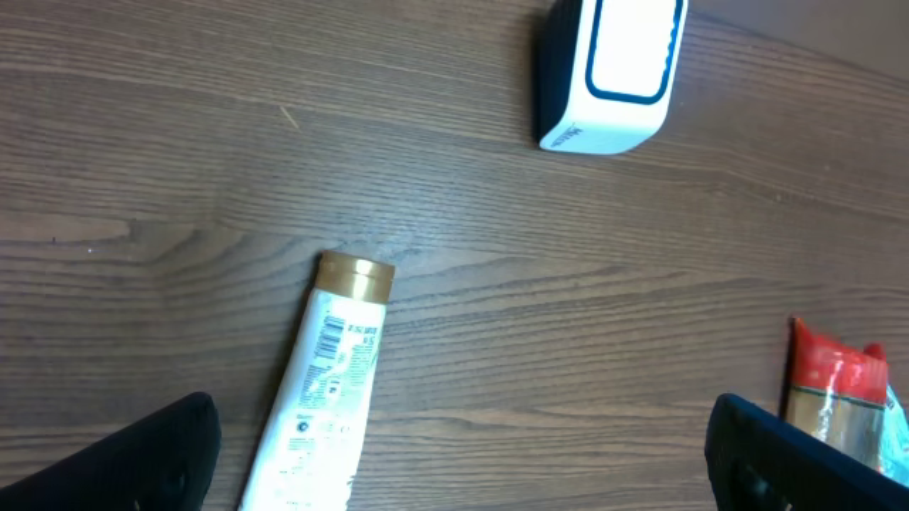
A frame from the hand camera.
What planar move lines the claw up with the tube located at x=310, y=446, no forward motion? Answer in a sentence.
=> 0.090 meters to the left and 0.158 meters down should do it.
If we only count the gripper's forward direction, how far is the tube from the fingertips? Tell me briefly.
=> 0.133 meters or so.
